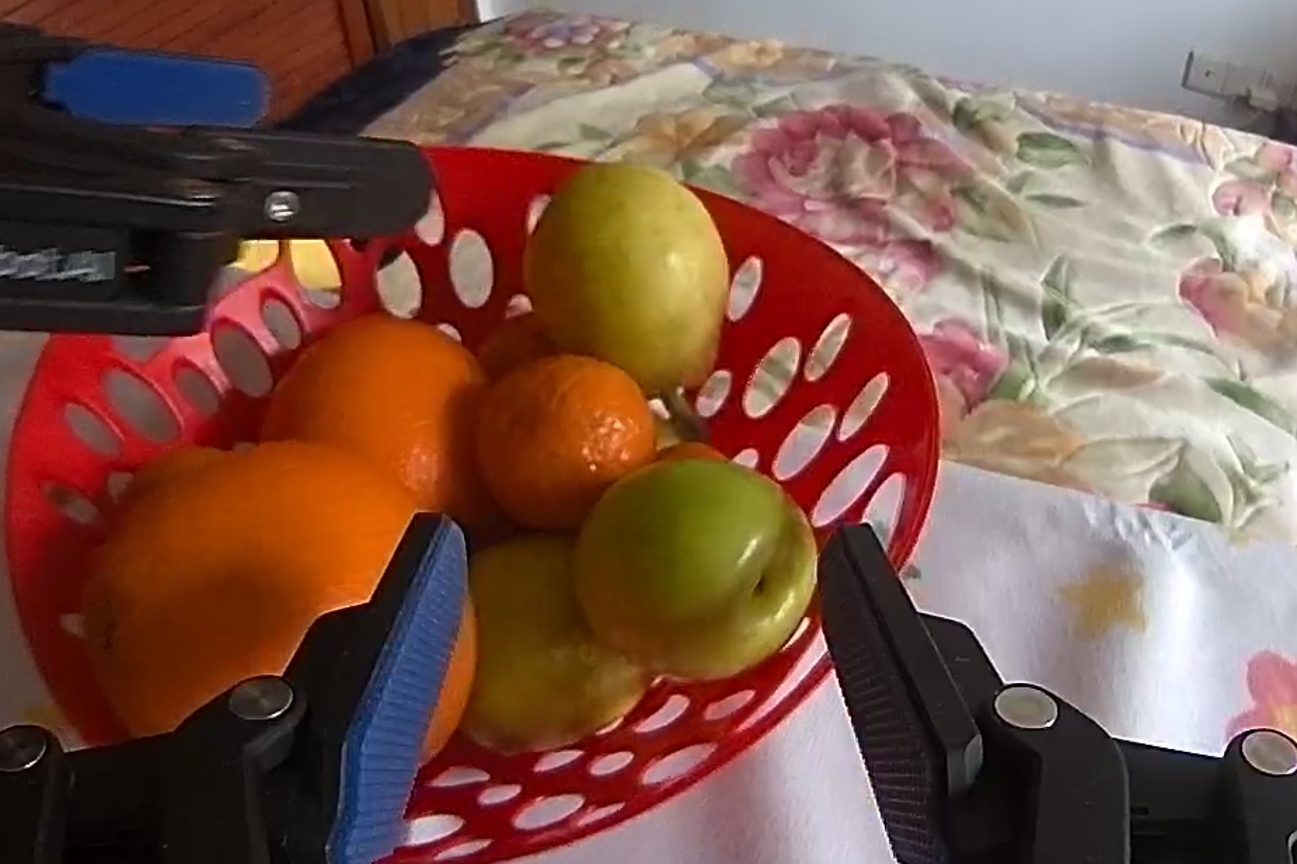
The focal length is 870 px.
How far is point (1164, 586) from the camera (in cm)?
23.3
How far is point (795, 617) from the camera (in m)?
0.167
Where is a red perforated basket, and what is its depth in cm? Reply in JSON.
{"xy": [844, 351], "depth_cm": 22.4}
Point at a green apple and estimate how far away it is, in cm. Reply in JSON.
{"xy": [700, 561], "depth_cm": 16.1}
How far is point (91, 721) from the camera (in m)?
0.141
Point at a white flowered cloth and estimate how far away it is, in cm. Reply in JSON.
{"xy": [1154, 644], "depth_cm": 21.9}
